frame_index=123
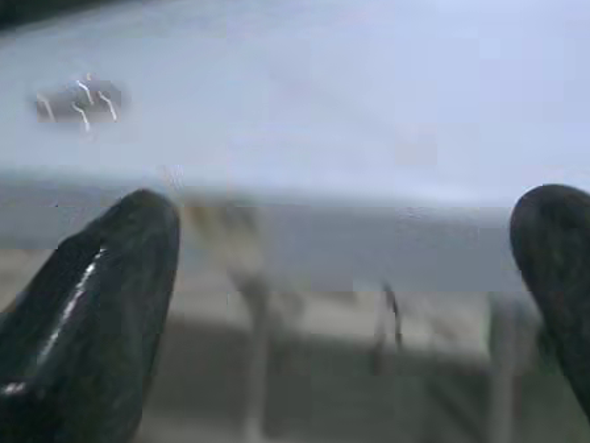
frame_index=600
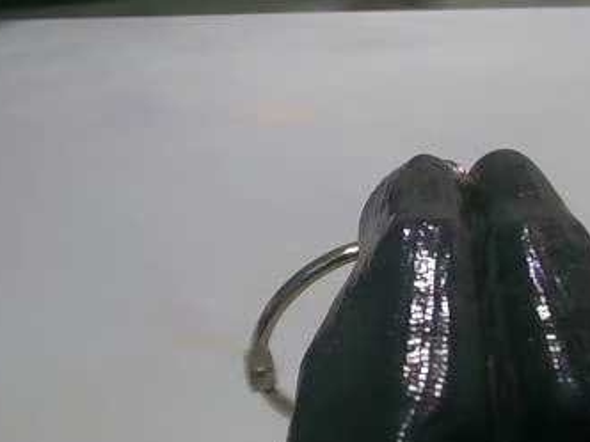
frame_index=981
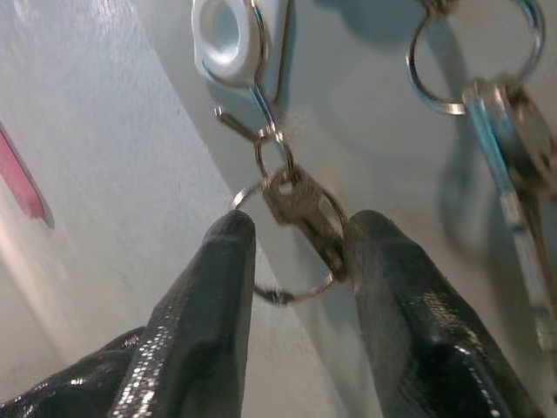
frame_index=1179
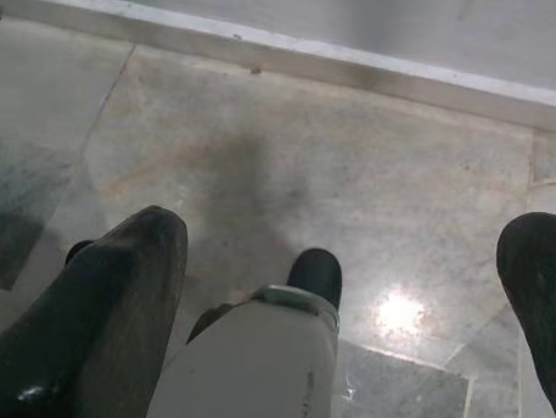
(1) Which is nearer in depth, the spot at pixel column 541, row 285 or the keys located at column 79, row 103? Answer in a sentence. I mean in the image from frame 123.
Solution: The spot at pixel column 541, row 285 is in front.
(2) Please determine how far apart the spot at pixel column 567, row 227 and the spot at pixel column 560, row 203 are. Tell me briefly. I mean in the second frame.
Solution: About 0.8 cm apart.
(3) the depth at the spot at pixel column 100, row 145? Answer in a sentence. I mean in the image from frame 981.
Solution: Its depth is about 24.0 cm.
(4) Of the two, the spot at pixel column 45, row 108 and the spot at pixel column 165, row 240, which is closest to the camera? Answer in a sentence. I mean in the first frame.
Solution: The spot at pixel column 165, row 240 sits closer.
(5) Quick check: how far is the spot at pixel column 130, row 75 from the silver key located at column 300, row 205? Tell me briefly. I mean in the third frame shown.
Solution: Looks like 12.1 cm.
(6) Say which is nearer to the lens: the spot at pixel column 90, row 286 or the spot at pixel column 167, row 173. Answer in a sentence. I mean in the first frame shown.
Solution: That's the spot at pixel column 90, row 286.
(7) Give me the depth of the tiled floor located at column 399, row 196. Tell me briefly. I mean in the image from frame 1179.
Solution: Approximately 64.6 cm.
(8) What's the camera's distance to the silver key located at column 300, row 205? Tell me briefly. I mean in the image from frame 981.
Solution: Looks like 11.8 cm.
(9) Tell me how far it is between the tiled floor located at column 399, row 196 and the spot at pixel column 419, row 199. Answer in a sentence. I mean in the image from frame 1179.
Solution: That's roughly 2.6 cm.
